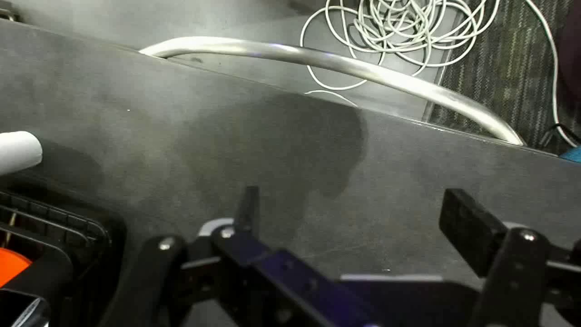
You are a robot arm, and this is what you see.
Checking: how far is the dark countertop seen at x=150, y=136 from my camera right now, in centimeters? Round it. 42 cm.
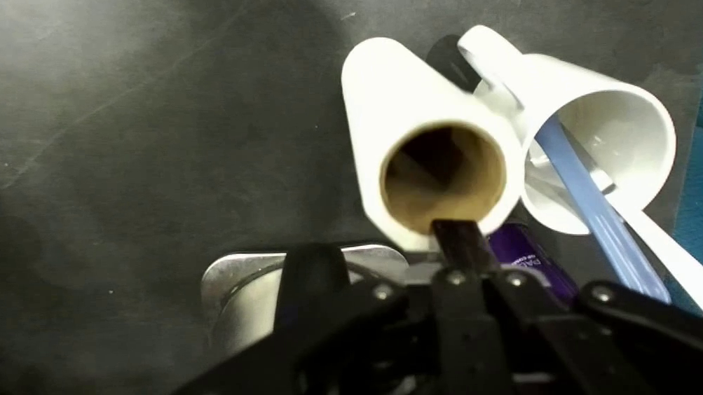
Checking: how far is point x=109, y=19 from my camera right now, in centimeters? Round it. 33 cm.
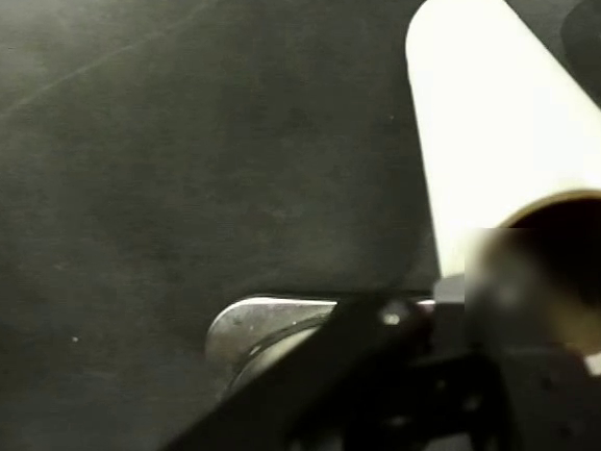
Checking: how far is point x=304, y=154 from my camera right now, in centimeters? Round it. 37 cm.
